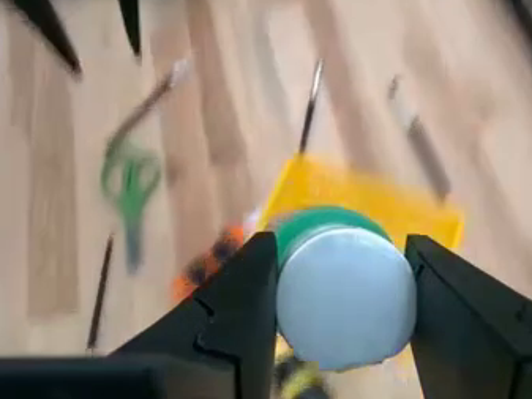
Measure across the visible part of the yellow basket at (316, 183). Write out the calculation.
Physical span: about 15.5 cm
Edge pixels: (271, 191), (461, 216)
Span in the image = sqrt((461 - 271)^2 + (216 - 191)^2) = 192 px
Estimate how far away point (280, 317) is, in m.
0.092
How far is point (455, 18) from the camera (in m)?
0.577
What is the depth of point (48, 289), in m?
0.449
